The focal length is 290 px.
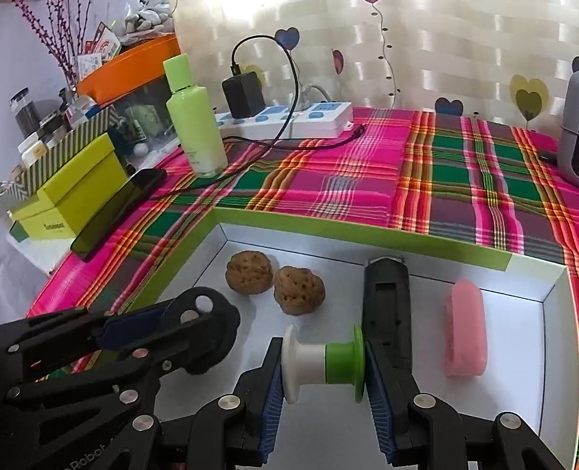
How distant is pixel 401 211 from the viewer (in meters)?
0.213

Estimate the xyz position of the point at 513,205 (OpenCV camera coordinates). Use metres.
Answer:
(0.187, -0.032, 0.192)

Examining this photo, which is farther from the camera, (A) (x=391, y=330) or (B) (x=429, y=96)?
(B) (x=429, y=96)

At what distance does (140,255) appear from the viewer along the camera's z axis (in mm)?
260

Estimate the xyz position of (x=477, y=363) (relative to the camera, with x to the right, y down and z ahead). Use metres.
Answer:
(0.084, 0.056, 0.101)

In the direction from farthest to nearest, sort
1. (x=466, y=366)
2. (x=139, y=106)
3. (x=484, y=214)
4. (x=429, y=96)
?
(x=139, y=106), (x=429, y=96), (x=484, y=214), (x=466, y=366)

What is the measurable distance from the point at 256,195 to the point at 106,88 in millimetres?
438

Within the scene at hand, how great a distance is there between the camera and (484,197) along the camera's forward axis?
0.678 ft

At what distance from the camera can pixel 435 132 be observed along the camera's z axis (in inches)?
12.32

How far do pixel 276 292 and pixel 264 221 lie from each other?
0.056 meters

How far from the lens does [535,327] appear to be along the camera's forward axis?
115 millimetres

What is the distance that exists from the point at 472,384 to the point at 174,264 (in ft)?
0.638

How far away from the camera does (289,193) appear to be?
26.6cm

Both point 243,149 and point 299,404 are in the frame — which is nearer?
point 299,404

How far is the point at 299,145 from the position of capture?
13.59 inches

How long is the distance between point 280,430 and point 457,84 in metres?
0.465

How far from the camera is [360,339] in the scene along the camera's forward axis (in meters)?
0.099

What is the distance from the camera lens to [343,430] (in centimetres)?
11.2

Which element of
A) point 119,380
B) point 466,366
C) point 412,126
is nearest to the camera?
point 119,380

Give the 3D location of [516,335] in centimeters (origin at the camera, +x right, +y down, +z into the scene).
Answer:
(12.5, 5.2, 11.7)

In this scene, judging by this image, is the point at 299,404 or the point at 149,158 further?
the point at 149,158

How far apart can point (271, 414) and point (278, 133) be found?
343 millimetres

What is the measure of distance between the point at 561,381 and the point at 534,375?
0.071 feet
